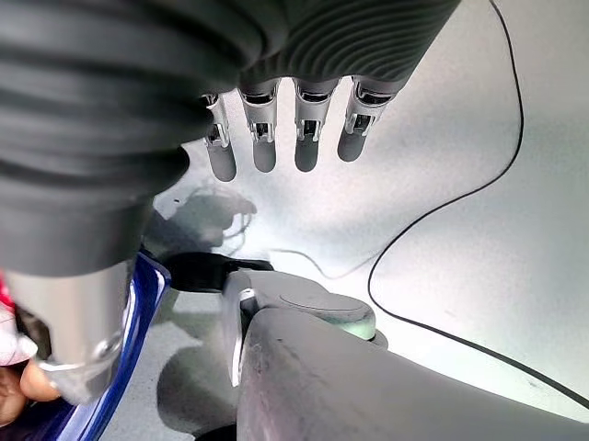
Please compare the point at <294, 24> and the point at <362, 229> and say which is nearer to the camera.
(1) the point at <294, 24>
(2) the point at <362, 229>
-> 1
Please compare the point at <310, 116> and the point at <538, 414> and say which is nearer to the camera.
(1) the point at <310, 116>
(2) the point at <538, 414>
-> 2
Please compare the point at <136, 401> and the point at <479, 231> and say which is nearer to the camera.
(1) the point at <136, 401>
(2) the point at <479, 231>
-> 1
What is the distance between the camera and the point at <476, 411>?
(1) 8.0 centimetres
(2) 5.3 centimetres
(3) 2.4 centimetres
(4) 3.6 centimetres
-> 1
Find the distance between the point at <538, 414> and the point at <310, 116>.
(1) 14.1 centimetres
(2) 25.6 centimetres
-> 1
